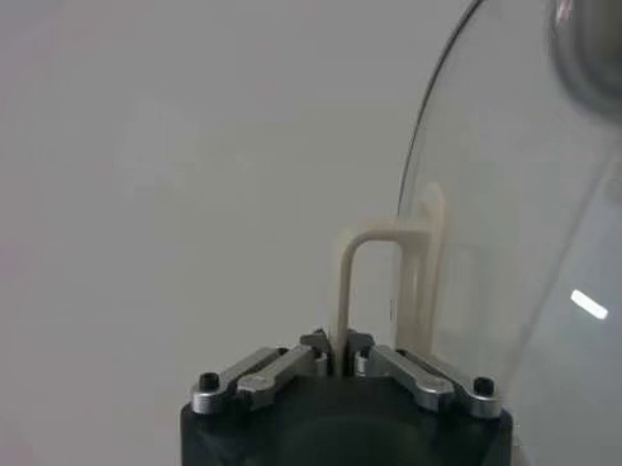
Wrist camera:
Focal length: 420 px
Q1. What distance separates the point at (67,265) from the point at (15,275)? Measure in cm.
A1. ~8.4 centimetres

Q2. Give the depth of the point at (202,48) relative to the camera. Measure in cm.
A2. It's about 45.8 centimetres away.

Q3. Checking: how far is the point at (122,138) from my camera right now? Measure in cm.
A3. About 51.1 centimetres.

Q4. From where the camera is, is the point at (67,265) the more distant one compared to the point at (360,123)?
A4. Yes

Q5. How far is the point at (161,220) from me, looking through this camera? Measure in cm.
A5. Somewhere near 55.6 centimetres.

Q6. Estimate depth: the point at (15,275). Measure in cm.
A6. It's roughly 60.5 centimetres from the lens.

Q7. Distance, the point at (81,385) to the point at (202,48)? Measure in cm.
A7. About 55.9 centimetres.

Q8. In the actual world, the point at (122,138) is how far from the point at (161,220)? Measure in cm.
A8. 11.3 centimetres or so.

